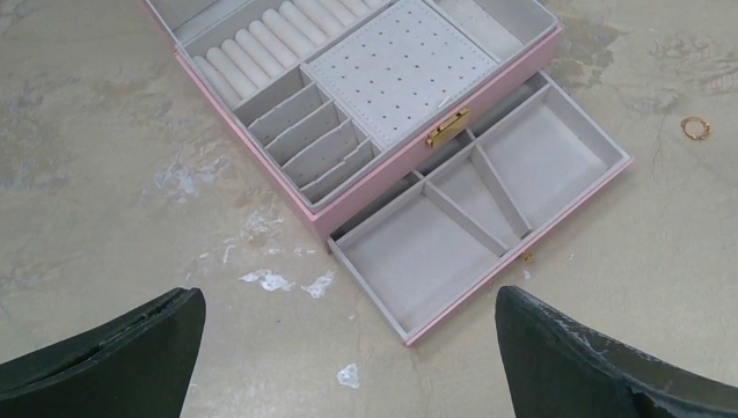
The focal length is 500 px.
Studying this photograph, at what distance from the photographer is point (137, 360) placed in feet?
0.346

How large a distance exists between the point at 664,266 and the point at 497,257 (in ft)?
0.413

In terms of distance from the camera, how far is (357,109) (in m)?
0.344

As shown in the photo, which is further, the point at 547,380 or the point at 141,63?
the point at 141,63

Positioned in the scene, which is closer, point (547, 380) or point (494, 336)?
point (547, 380)

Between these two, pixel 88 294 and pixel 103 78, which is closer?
pixel 88 294

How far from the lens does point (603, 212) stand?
38.7 cm

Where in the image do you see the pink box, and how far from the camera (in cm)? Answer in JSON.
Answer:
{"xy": [257, 123], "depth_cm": 34.3}

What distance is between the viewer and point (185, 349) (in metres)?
0.134

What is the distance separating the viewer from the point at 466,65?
0.353 m

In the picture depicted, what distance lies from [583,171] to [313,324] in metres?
0.241

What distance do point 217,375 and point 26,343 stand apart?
15.2 centimetres

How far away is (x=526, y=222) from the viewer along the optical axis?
0.365m

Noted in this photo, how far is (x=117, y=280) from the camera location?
387 mm

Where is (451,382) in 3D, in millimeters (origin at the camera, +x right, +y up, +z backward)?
(58, -122, -348)

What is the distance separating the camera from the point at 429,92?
1.137 ft

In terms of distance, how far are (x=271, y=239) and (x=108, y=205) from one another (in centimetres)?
14.3

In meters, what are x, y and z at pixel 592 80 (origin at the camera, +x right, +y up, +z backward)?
(0.194, 0.112, -0.429)
